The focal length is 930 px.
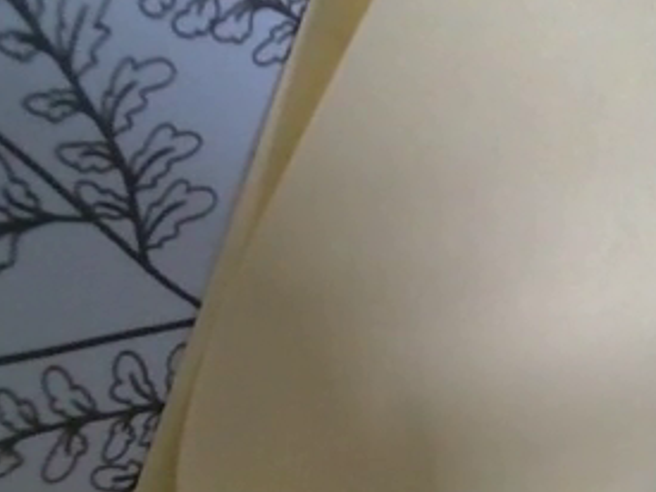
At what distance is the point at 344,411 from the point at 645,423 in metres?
0.045

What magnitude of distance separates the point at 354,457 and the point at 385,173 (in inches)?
0.95

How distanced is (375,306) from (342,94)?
18 mm

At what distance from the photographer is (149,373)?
0.217 ft

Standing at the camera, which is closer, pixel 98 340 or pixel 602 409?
pixel 98 340

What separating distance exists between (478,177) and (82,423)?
0.038m

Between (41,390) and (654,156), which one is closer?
(41,390)

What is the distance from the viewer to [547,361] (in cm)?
9.1

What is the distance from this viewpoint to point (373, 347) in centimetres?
7.8

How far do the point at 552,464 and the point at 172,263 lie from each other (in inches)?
1.97

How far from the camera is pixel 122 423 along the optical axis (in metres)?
0.066

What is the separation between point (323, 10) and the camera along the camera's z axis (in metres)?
0.069

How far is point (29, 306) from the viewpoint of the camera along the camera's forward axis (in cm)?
6.0

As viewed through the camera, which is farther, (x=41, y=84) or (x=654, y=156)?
(x=654, y=156)

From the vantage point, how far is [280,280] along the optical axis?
0.071 m

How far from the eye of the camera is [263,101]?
0.067 metres

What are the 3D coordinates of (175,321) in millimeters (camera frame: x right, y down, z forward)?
(-10, 5, 67)

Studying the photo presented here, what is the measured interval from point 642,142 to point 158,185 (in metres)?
0.051

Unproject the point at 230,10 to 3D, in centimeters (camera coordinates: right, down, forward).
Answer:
(-0.6, -1.5, 6.5)

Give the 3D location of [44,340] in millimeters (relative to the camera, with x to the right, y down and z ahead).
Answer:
(-17, 6, 61)

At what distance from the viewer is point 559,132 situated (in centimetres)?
8.4
